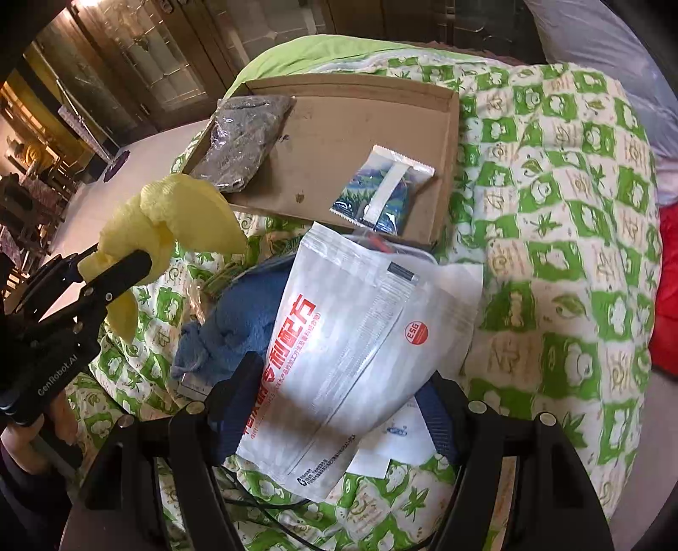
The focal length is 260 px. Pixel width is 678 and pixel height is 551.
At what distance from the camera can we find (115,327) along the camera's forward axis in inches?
5.64

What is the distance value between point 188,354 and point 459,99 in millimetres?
388

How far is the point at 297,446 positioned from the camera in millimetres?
99

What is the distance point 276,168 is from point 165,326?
216 mm

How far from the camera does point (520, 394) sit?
11.1 cm

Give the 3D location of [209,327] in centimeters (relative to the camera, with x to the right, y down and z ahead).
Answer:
(-10.0, 3.1, 18.7)

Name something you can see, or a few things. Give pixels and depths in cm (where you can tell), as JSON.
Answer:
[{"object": "black cable", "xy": [263, 508]}, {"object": "blue towel", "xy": [242, 322], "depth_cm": 17.7}, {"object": "shallow cardboard tray", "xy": [339, 127], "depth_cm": 26.4}]

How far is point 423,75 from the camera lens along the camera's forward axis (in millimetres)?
248

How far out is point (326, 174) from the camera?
255 mm

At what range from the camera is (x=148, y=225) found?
0.127 meters

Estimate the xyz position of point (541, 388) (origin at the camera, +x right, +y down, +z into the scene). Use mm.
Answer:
(115, 56, 105)

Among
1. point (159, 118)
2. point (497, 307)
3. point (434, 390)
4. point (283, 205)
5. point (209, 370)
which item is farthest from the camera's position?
point (159, 118)

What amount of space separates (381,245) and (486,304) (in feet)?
0.299

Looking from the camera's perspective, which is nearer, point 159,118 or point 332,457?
point 332,457

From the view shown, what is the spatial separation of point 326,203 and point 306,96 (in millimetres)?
187

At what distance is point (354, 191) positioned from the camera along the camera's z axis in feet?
0.778

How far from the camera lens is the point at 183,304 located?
24.4 centimetres

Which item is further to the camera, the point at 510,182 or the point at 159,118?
the point at 159,118
